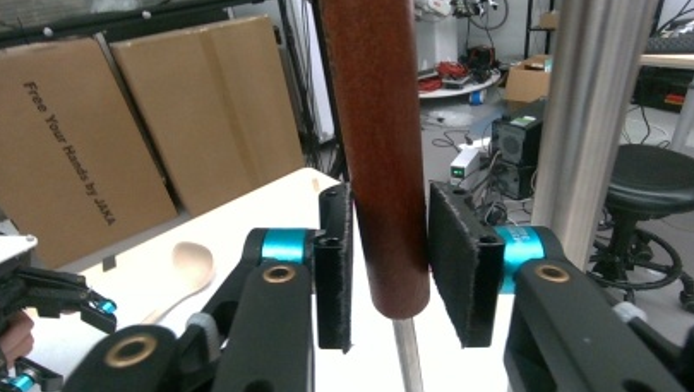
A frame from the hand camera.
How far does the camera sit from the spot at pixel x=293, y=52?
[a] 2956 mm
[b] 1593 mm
[b]
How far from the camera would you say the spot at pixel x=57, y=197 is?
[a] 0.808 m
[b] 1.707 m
[b]
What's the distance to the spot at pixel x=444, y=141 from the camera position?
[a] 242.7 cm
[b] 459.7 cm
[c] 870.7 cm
[a]
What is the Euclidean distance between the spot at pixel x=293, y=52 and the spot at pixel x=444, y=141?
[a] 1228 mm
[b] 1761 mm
[a]
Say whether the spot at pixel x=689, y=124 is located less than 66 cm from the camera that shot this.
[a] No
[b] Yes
[a]
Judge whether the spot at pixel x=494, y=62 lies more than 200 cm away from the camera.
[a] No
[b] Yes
[b]
